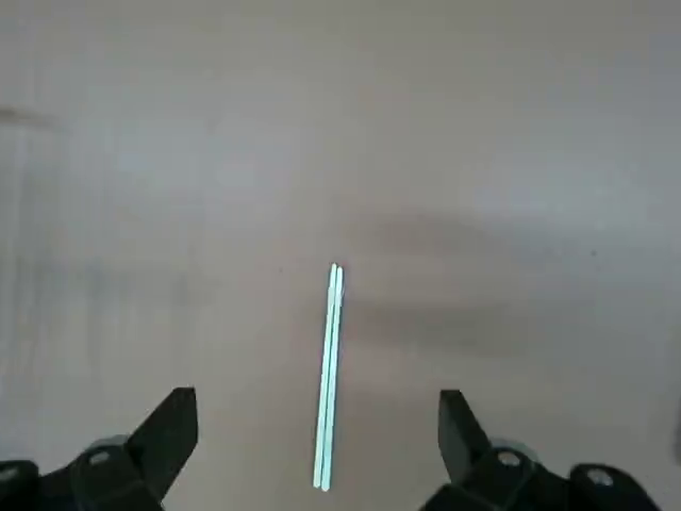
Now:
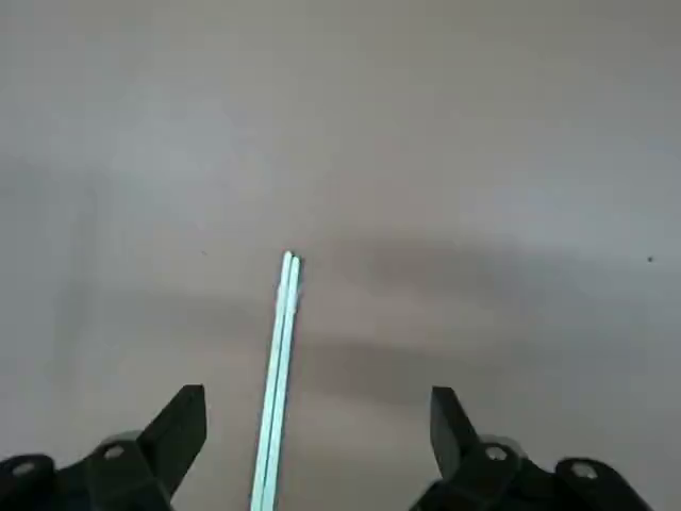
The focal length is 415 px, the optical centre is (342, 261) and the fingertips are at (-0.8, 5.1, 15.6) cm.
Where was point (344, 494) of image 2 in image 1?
[385, 428]
